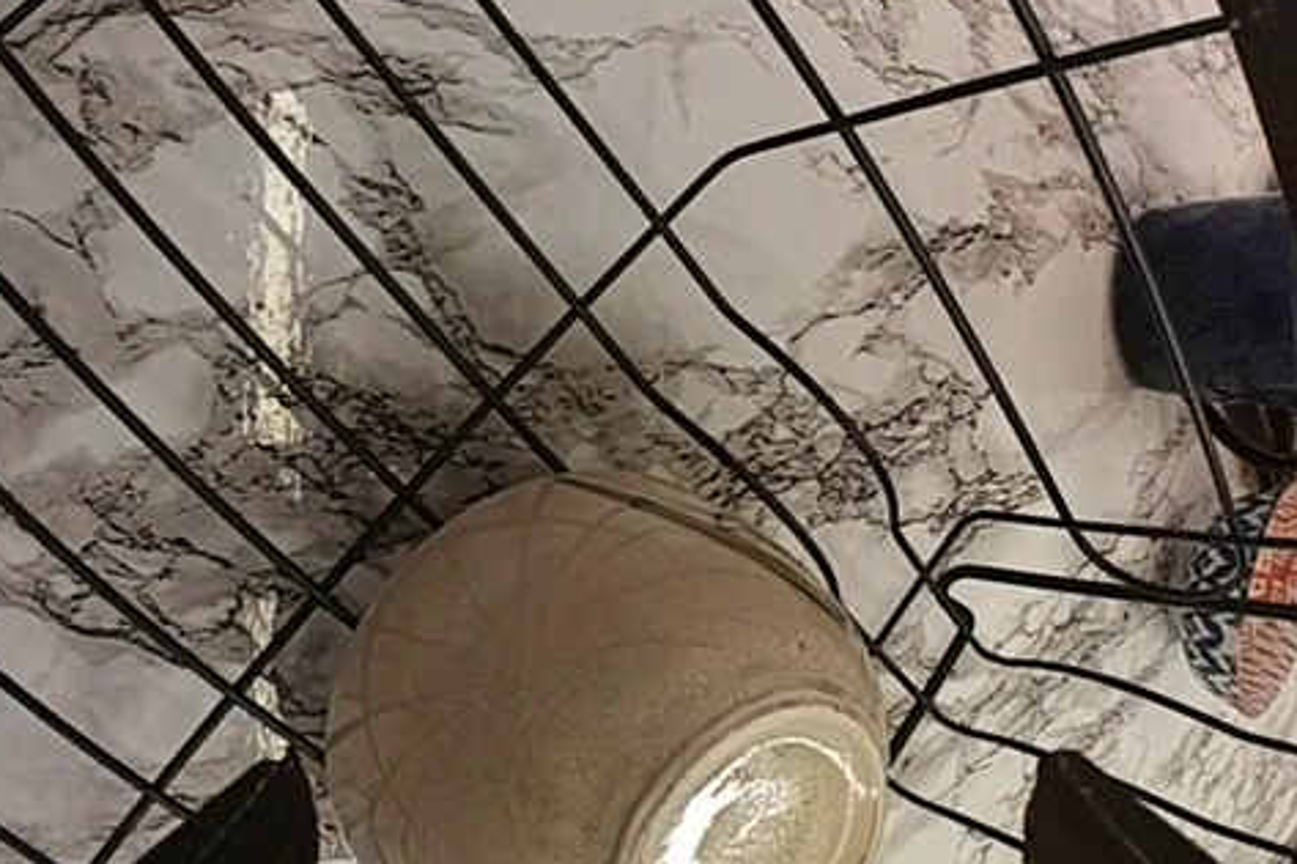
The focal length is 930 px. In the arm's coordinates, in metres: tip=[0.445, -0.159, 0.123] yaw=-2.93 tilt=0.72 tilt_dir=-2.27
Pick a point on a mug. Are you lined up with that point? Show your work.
Mug: pixel (1224, 256)
Going straight down, the gripper lands at: (476, 674)
Error right in the picture ≈ 0.304 m
Error up in the picture ≈ 0.077 m
Picture right, in the arm's axes = (cos(yaw), sin(yaw)) = (cos(-2.93), sin(-2.93)) = (-0.978, -0.210)
Picture up, in the arm's axes = (-sin(yaw), cos(yaw)) = (0.210, -0.978)
Move = error right × picture right + error up × picture up = 0.304 × (-0.978, -0.210) + 0.077 × (0.210, -0.978) = (-0.281, -0.139) m
New position = tip + move = (0.445, -0.159) + (-0.281, -0.139) = (0.164, -0.298) m
Length of the move = √((-0.281)² + (-0.139)²) = 0.313 m
Lined up (within 0.02 m)? 0.313 ≥ 0.02, so no
